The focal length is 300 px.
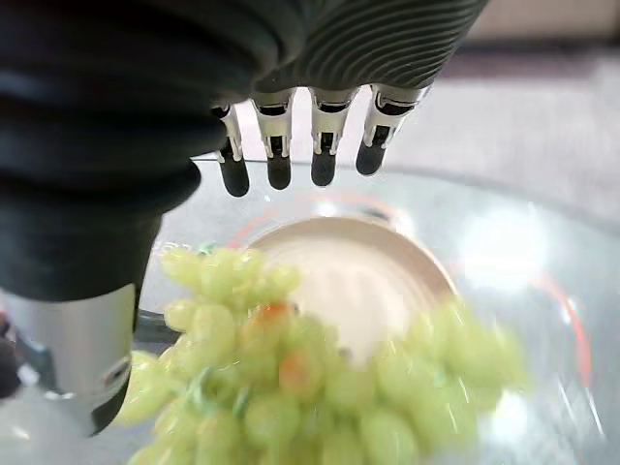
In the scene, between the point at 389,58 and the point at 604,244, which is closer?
the point at 389,58

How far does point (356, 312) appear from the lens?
15.4 cm

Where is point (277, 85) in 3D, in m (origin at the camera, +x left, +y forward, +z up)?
(0.005, 0.084, 0.045)

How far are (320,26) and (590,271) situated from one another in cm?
26.8

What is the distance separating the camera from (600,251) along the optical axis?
0.737 feet

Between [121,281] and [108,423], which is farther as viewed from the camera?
[108,423]

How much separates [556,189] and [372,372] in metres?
0.84

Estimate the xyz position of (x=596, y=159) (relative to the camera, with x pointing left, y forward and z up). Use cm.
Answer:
(-70.1, 70.7, 20.8)

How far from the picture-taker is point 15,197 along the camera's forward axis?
46mm

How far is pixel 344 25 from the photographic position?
63 mm

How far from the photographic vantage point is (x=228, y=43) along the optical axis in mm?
49

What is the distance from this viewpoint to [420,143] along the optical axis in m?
0.86

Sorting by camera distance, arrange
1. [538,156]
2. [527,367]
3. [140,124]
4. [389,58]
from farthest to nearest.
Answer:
[538,156]
[527,367]
[389,58]
[140,124]

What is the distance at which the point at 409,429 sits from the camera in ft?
0.26

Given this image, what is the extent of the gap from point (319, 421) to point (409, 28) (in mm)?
95

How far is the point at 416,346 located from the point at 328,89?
0.08 metres

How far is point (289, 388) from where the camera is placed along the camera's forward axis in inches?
3.26
